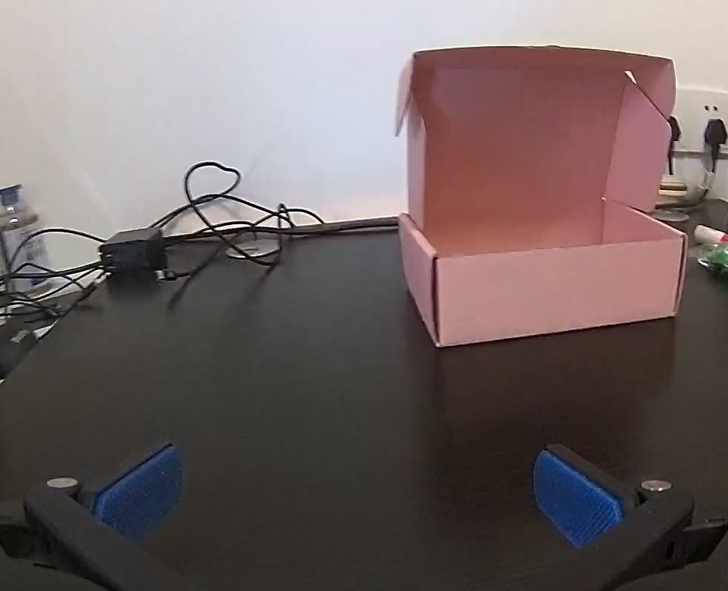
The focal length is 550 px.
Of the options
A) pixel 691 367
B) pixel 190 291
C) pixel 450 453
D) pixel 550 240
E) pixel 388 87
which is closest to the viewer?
pixel 450 453

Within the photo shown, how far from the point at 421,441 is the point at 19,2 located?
722mm

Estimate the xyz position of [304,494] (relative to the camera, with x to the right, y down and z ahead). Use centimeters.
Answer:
(-2.4, 8.0, 21.3)

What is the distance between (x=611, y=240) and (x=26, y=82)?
69.9 cm

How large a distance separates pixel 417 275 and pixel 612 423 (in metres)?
0.17

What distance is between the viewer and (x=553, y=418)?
24.8cm

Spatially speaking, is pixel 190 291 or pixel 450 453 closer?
pixel 450 453

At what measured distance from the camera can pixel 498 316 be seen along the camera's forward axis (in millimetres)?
321

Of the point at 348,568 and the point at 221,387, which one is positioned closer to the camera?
the point at 348,568

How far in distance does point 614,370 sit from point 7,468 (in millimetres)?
328

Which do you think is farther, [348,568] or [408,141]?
[408,141]

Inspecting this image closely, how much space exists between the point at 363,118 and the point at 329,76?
2.58 inches

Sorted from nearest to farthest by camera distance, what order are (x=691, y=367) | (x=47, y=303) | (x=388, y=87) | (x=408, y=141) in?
(x=691, y=367)
(x=408, y=141)
(x=47, y=303)
(x=388, y=87)

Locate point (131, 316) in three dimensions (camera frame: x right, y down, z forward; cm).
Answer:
(-18.9, 1.6, 42.5)

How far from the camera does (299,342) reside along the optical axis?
35.4 centimetres

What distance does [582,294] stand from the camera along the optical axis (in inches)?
12.57

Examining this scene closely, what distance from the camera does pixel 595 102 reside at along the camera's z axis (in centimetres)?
35.6

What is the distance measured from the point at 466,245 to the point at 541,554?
11.02 inches

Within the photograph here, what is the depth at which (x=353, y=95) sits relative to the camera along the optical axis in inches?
24.70

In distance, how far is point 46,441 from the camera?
0.838ft

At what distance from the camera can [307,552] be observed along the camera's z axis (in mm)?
182

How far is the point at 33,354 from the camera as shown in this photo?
0.37 metres

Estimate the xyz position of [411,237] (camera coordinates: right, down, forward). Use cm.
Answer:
(3.1, -3.9, 36.4)
